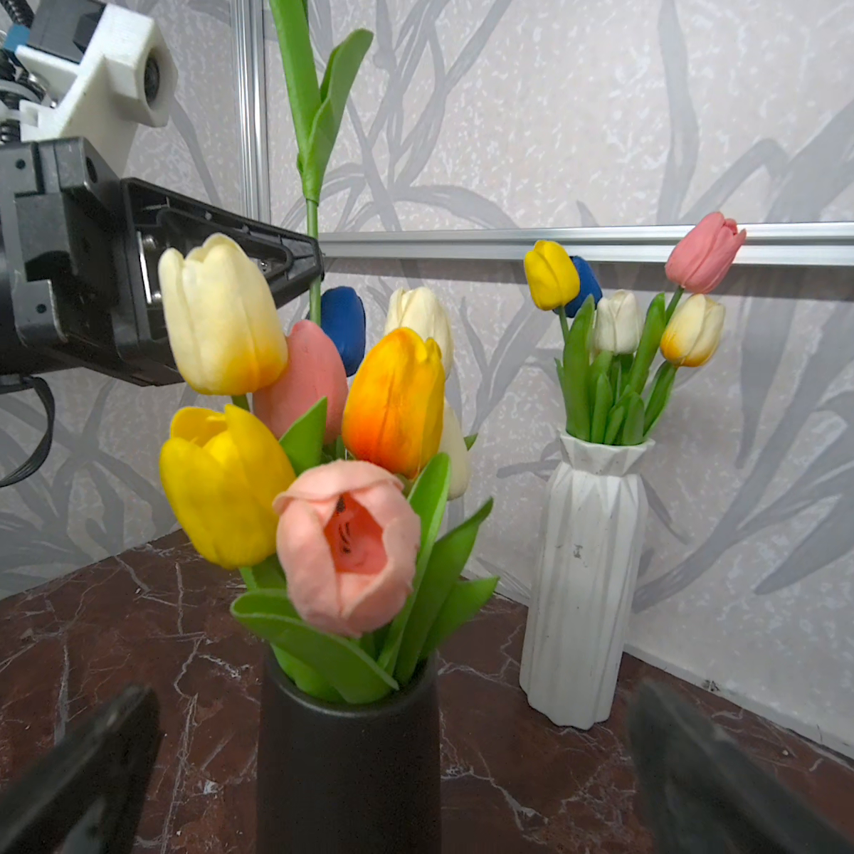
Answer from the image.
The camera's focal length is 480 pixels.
Which side of the yellow tulip at (223, 460), right or left as the camera sees it, would you poke so that it slides farther from the white vase at (598, 499)? right
Using only one horizontal arrow key, which one, right or left, walks a crosshair from the yellow tulip at (223, 460) onto the white vase at (598, 499)? right
If a portrait-mode effect kept the foreground crisp and blurred the background, which of the yellow tulip at (223, 460) or the white vase at (598, 499) would end up sharper? the yellow tulip
